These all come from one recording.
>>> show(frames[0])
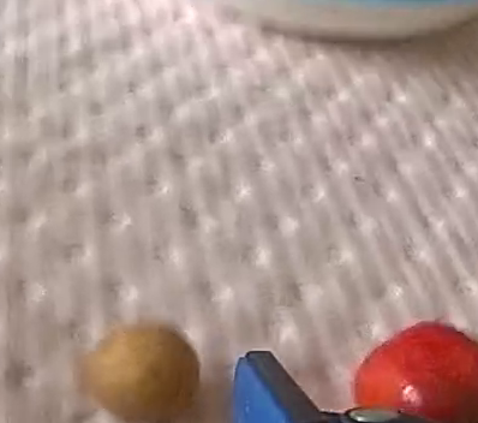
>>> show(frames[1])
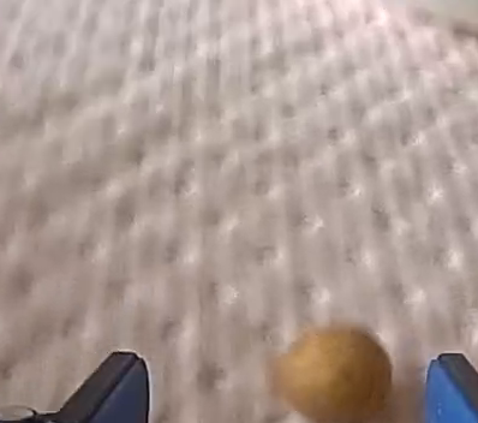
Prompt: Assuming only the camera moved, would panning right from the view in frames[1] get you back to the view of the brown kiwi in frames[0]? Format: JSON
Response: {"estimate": "yes"}

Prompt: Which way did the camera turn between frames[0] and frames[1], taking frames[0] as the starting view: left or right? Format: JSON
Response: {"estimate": "left"}

